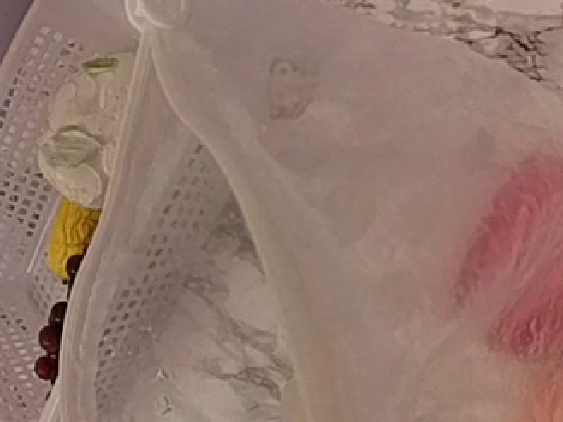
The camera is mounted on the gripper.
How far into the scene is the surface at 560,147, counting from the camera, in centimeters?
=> From the viewpoint of this photo, the surface at 560,147 is 28.4cm away.
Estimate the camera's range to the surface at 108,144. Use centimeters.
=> The z-distance from the camera to the surface at 108,144 is 41.1cm.
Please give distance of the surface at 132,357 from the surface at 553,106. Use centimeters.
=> The distance separating the surface at 132,357 and the surface at 553,106 is roughly 35.0cm.
